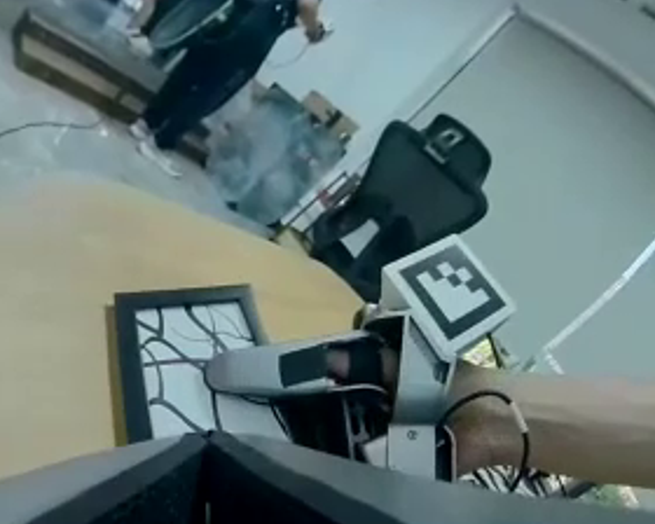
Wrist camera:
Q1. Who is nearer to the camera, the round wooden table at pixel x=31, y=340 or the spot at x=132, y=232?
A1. The round wooden table at pixel x=31, y=340 is nearer the lens.

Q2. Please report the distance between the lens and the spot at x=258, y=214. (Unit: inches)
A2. 92.6 inches or so.

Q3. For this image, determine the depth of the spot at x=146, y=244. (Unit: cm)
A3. It's roughly 32.6 centimetres from the lens.

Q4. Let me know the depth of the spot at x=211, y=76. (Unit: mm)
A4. 1553 millimetres, roughly.

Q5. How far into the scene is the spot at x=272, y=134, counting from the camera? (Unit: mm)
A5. It's roughly 2124 millimetres from the lens.

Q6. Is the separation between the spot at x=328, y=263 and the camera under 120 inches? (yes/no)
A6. Yes

